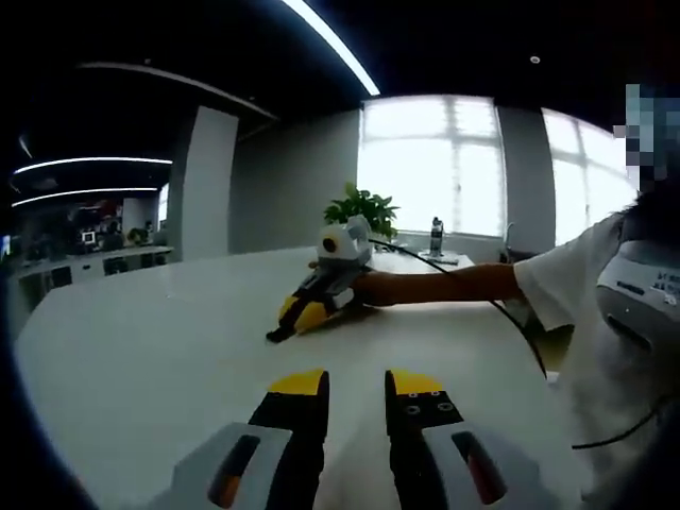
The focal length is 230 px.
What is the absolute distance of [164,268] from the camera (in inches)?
26.06

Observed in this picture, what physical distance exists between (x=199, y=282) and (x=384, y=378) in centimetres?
54.5

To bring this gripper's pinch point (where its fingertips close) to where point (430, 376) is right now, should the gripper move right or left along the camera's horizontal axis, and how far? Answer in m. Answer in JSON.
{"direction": "right", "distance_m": 0.082}

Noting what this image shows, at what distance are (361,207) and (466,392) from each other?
3.307 feet

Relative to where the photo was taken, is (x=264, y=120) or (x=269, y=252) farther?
(x=264, y=120)

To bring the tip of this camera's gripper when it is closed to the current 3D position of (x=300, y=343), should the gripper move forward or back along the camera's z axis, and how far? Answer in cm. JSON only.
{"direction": "forward", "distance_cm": 13.4}

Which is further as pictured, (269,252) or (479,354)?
(269,252)

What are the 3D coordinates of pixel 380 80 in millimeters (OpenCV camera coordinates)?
(360, -2201, 1930)

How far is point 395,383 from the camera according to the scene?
9.5 cm

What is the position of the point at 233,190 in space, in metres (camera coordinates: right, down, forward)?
(-2.017, -1.346, 3.351)

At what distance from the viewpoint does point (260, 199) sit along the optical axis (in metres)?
3.10

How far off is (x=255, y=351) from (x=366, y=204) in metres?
0.97

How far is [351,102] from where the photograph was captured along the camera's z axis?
2331mm

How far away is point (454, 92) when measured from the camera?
181.3 cm

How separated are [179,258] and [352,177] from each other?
2340 millimetres

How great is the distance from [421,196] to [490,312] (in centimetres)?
221.3

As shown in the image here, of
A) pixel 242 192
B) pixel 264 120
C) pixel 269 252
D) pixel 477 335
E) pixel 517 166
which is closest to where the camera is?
pixel 477 335

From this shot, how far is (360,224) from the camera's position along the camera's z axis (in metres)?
0.34

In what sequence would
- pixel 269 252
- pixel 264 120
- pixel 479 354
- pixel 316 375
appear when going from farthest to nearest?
pixel 264 120, pixel 269 252, pixel 479 354, pixel 316 375

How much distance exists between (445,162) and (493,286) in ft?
7.62

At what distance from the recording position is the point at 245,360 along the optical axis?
0.683ft

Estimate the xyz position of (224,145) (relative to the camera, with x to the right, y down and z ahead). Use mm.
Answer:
(-1662, -1640, 2319)

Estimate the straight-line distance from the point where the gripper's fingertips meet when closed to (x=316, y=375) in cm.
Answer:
2.6

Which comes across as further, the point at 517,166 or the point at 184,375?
the point at 517,166

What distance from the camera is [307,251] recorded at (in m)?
1.31

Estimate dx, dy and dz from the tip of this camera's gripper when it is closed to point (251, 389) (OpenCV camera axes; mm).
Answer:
(-85, 56, 41)

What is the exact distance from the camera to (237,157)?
3.23 m
